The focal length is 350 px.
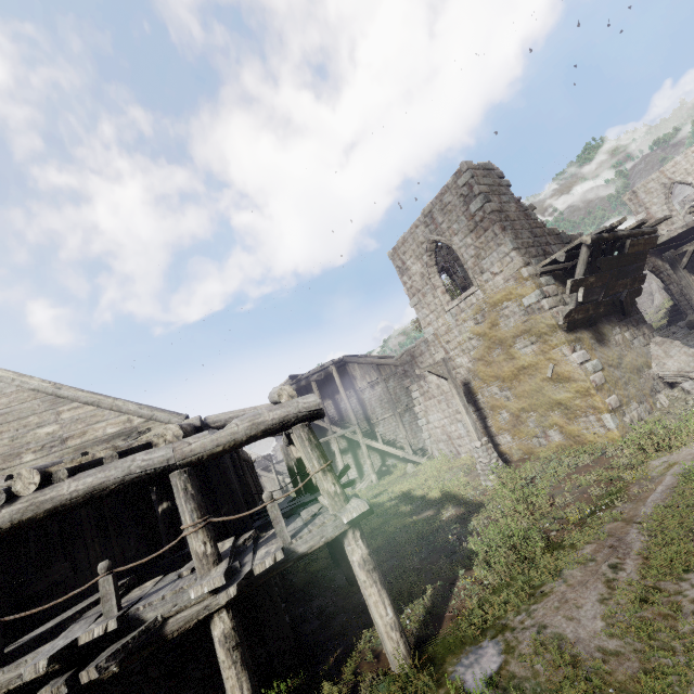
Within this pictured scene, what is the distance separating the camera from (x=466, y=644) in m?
5.55

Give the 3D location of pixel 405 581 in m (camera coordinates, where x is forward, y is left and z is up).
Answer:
(9.05, -1.51, -6.12)

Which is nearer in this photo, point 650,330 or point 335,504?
point 335,504

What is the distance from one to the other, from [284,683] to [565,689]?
4828 millimetres

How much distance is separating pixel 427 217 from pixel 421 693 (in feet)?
50.5

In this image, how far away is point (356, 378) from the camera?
29547 mm

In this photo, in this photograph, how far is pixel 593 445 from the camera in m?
11.5

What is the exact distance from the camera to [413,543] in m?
10.9

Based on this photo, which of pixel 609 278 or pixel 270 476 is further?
pixel 270 476

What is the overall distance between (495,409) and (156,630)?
13.3m

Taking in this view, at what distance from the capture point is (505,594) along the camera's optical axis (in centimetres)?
622

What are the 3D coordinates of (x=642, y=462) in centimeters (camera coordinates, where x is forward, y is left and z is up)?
(870, -740, -289)

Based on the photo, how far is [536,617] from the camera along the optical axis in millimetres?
5402

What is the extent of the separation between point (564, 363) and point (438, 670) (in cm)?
997

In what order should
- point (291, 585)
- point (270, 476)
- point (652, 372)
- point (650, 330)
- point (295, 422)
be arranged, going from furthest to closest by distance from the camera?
point (270, 476) > point (650, 330) > point (652, 372) > point (291, 585) > point (295, 422)

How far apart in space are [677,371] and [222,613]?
16279 mm

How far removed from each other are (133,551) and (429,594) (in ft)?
21.6

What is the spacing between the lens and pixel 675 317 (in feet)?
93.4

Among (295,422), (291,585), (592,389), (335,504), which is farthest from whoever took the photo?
(291,585)

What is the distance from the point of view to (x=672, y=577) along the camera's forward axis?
4.93 meters

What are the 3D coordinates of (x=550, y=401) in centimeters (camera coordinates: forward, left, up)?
(1262, -740, -199)

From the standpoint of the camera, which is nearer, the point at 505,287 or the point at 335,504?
the point at 335,504

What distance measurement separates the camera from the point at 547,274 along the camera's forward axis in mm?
12836
